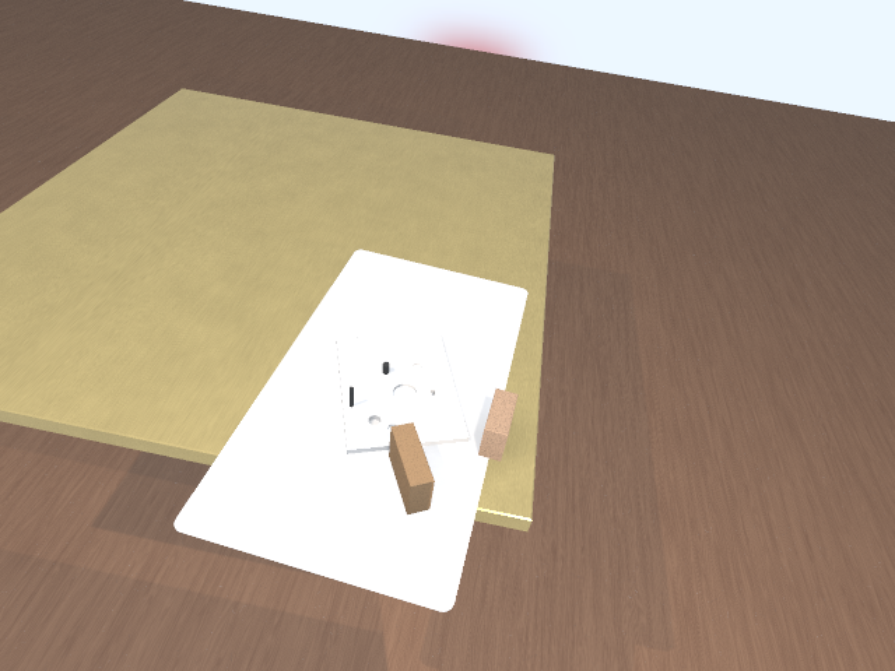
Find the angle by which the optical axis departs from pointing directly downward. 47°
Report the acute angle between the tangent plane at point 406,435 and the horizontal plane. 0°
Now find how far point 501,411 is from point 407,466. 14.8 cm
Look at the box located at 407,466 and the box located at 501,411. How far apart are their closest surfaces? 8.3 cm
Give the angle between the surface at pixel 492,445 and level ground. 90°
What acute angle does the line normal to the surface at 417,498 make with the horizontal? 0°
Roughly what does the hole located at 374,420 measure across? 1.7 cm
